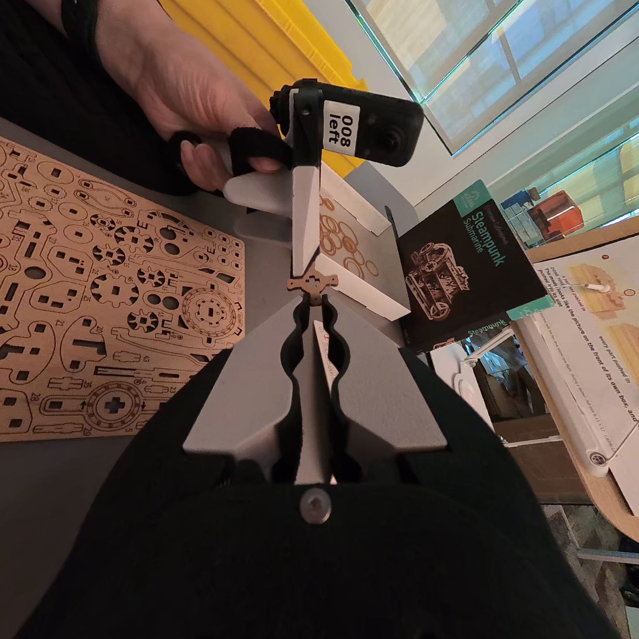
> How far off is the laser-cut wooden sheet at [104, 294] from whoever took this picture?
Seen from the camera, the laser-cut wooden sheet at [104, 294] lies at a depth of 15.8 centimetres.
> How far off is the surface at [73, 30] from whoever took this picture?
Seen from the camera, the surface at [73, 30] lies at a depth of 17.7 centimetres.
> How far off is the dark kit box at [463, 273] from whoever took this picture?
Seen from the camera, the dark kit box at [463, 273] lies at a depth of 34.7 centimetres.
